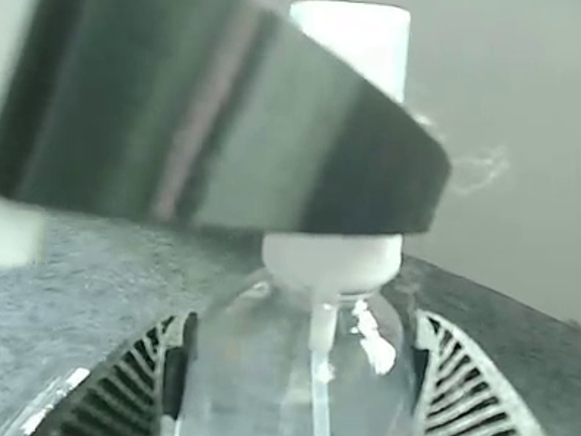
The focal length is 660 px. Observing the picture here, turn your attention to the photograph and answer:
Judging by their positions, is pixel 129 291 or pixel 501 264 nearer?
pixel 129 291

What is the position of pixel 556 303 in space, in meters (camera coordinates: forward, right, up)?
(0.462, 0.187, -0.060)

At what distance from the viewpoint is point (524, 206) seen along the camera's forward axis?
0.45m

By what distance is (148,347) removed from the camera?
119mm

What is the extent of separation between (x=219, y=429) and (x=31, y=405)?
19.7 centimetres

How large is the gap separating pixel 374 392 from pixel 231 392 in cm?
2.7

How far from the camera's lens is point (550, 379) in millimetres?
397

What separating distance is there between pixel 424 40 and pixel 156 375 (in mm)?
388

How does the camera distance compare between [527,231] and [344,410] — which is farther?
[527,231]

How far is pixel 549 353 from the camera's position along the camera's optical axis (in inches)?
16.61

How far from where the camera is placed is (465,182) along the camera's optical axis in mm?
469

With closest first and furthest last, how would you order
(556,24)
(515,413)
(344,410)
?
1. (515,413)
2. (344,410)
3. (556,24)

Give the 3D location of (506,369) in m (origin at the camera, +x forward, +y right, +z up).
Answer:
(0.396, 0.130, -0.090)

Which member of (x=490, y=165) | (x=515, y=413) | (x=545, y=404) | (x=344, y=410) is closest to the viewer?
(x=515, y=413)

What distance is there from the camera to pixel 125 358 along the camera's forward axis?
112mm

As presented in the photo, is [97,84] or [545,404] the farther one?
[545,404]

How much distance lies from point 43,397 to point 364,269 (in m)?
0.23

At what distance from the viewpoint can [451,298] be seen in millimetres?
455

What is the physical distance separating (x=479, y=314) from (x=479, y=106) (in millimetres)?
142

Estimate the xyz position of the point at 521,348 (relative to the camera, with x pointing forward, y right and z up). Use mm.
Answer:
(418, 146, -83)

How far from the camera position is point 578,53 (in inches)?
16.17

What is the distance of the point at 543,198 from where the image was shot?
0.45m

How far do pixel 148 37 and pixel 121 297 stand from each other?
33.6 centimetres
